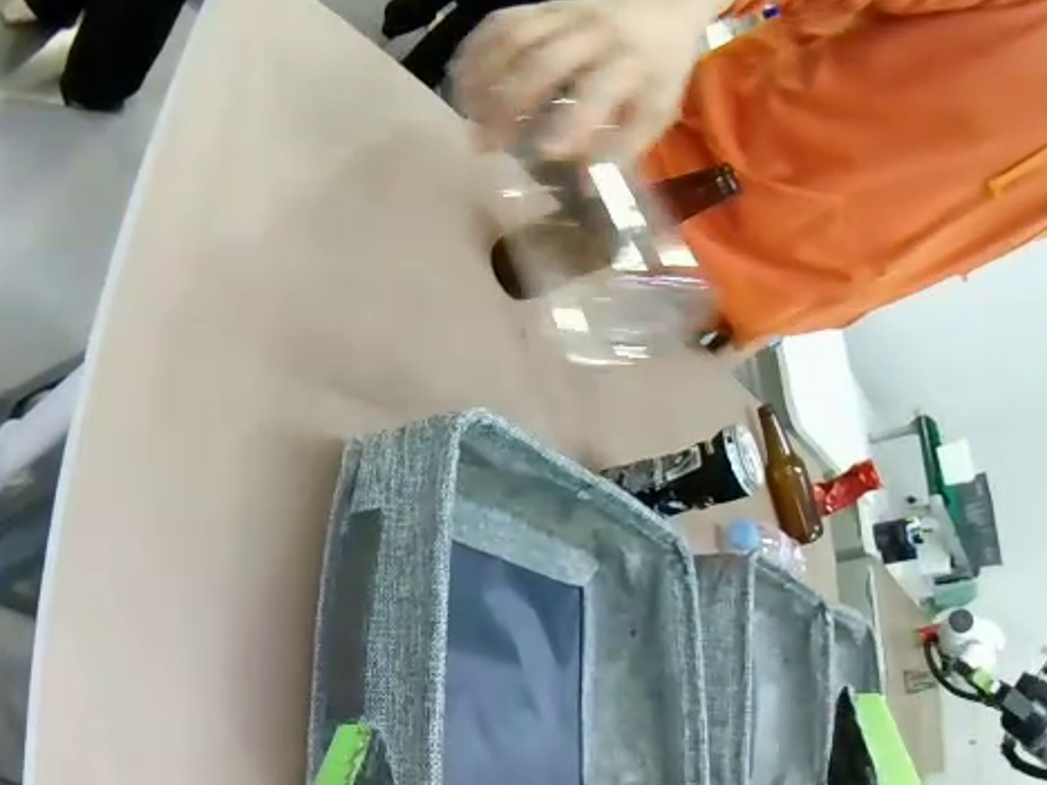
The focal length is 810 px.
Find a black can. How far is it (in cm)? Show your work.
Pixel: (714, 473)
Edges: (677, 451), (696, 509)
Size in the image = sqrt((696 - 677)**2 + (509 - 451)**2) = 61 px
Physical size ~ 4.6 cm
Depth = focal length * physical size / size in the image = 810 * 4.6 / 61 = 61.1 cm
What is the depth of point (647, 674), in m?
0.579
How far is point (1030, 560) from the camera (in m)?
2.427
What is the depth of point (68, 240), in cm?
122.2
